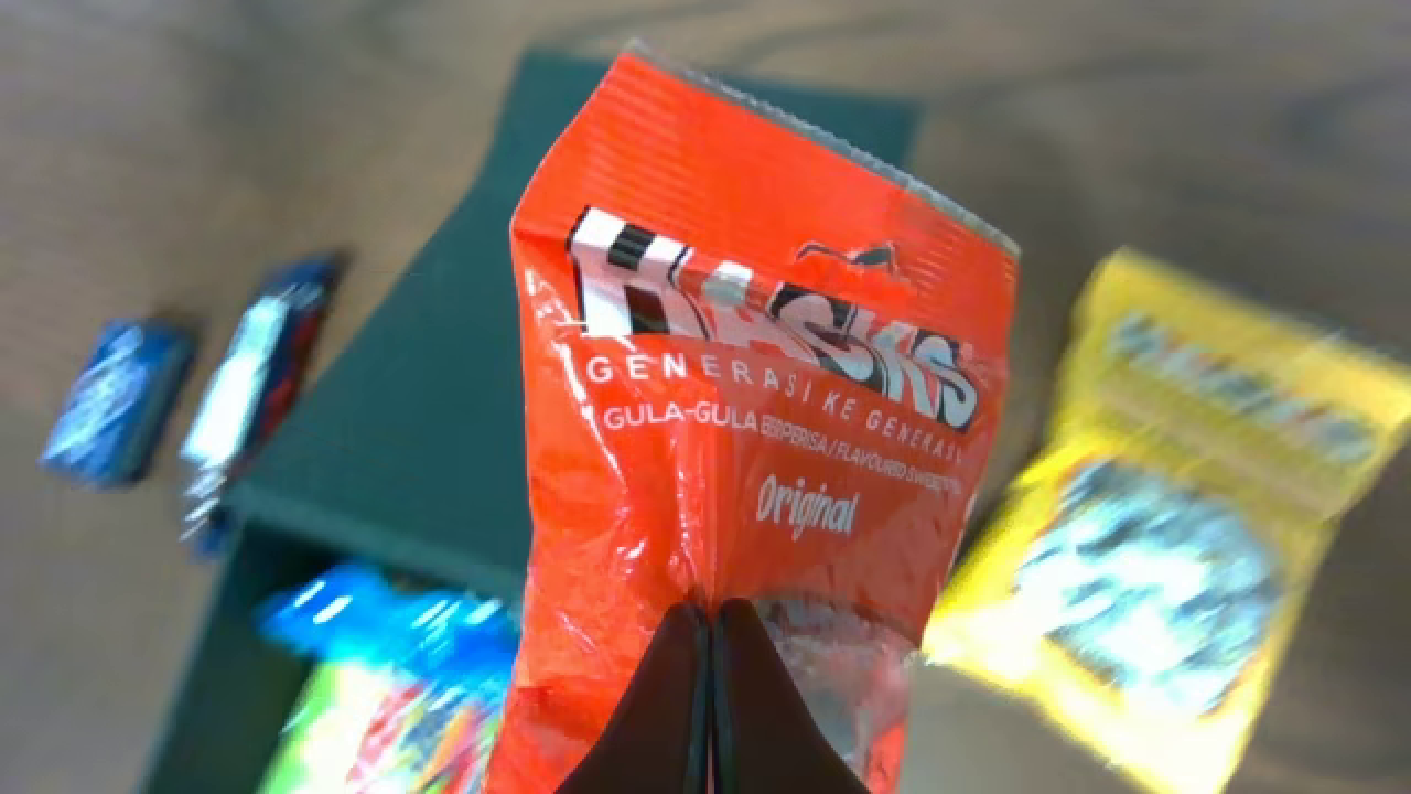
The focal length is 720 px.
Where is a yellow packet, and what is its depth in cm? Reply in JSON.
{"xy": [1118, 605], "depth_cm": 24.4}
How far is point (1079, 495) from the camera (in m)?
0.25
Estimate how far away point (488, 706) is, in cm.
28.4
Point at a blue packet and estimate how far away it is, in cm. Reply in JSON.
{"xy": [124, 389], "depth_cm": 33.6}
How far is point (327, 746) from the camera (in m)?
0.29
